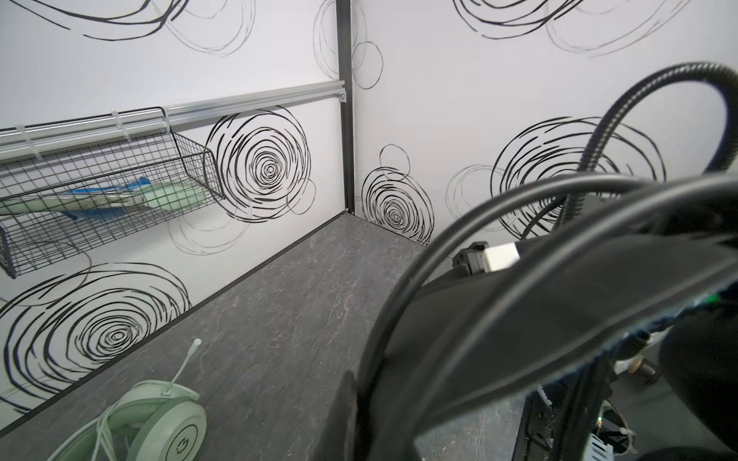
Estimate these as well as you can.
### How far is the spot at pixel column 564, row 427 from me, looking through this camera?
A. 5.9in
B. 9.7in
A. 5.9in

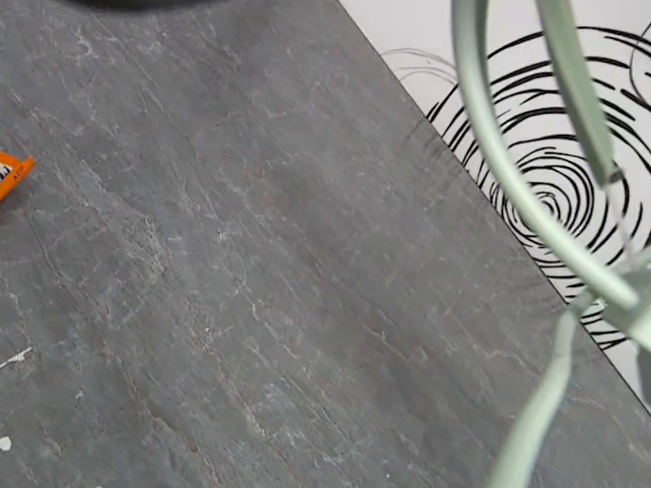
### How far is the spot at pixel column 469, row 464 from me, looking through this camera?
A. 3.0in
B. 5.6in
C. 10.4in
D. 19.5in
D. 19.5in

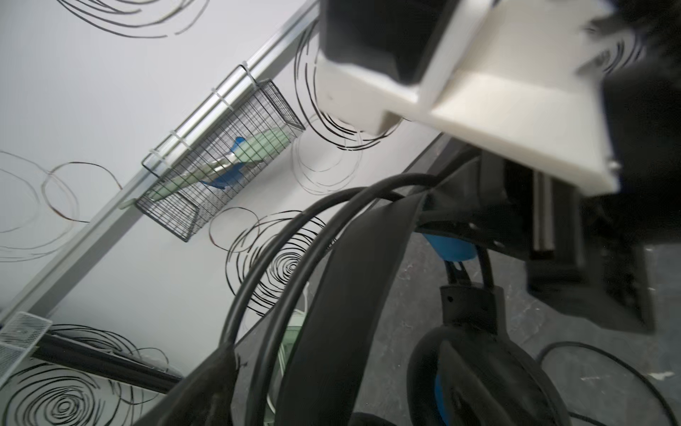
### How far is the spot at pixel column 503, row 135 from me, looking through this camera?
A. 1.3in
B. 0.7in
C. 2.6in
C. 2.6in

